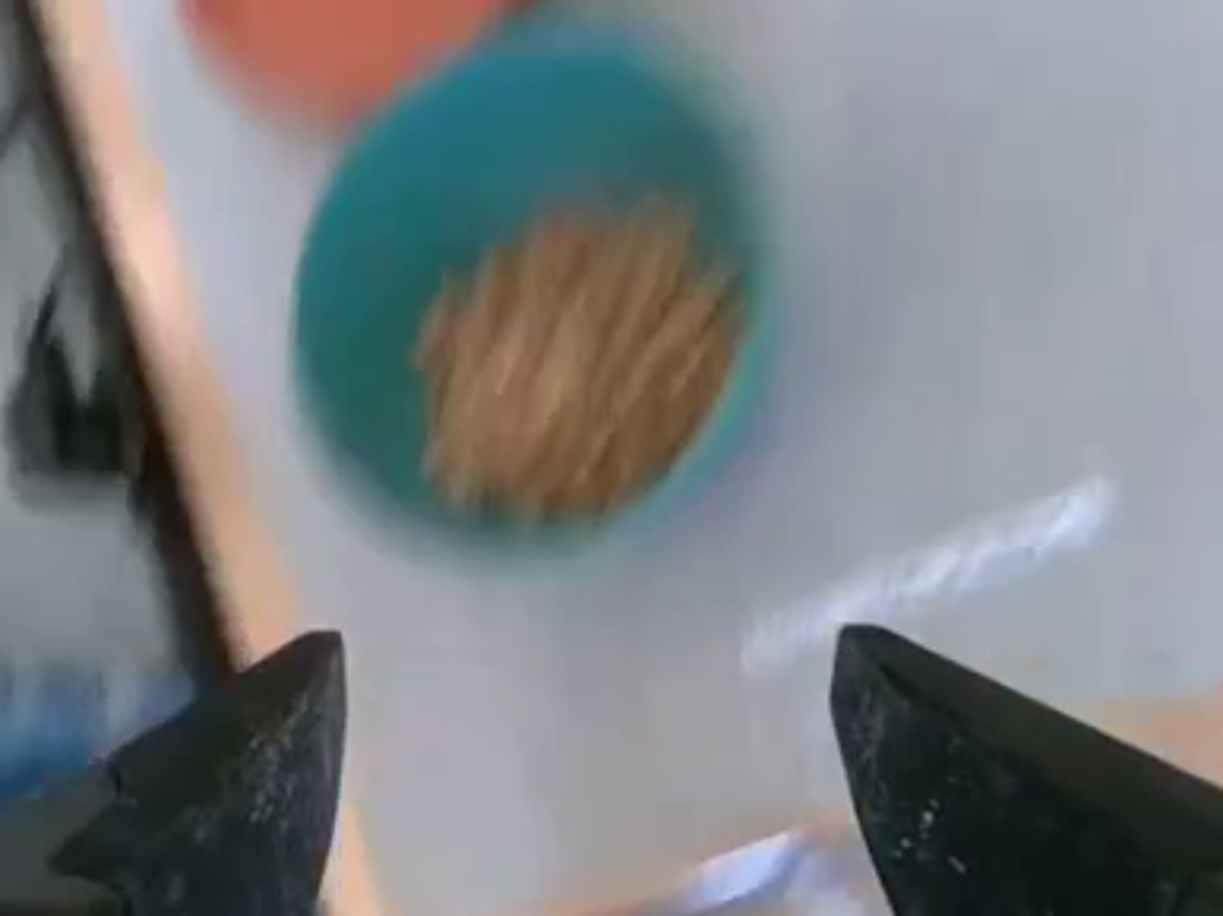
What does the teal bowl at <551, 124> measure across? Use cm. Approximately 13.7 centimeters
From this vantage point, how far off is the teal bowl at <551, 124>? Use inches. Approximately 12.2 inches
